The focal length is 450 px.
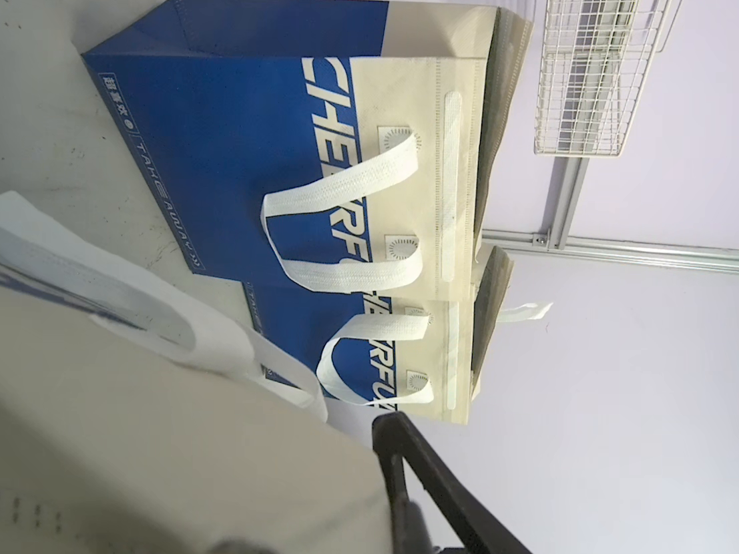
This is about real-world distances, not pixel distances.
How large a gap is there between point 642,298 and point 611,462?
29.1cm

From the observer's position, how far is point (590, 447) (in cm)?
74.5

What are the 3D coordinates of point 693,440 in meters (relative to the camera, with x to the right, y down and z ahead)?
(0.535, 0.253, 0.711)

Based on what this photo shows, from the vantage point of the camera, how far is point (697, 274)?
81.3 cm

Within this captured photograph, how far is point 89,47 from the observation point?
328mm

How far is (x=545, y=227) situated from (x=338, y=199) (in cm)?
65.9

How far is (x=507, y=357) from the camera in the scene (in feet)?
2.75

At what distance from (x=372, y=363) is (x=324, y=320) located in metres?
0.07

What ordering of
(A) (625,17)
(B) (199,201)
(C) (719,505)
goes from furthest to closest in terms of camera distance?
(C) (719,505) > (A) (625,17) > (B) (199,201)

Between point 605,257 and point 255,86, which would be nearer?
point 255,86

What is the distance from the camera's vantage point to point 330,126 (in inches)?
12.06

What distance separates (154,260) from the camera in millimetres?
407

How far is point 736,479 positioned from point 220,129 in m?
0.87

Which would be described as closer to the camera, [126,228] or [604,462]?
[126,228]

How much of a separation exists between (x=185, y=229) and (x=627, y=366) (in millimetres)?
751

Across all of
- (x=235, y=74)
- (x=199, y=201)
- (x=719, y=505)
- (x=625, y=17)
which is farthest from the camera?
(x=719, y=505)

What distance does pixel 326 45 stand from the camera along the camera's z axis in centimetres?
30.0

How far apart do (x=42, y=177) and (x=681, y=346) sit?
916mm

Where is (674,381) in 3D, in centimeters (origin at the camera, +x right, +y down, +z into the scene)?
(53.2, 17.0, 75.3)

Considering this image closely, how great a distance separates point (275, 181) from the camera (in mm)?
343

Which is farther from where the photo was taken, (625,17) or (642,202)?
(642,202)

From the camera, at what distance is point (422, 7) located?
0.31 meters

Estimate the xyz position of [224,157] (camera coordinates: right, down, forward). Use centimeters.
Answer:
(-10.5, -8.2, 33.8)
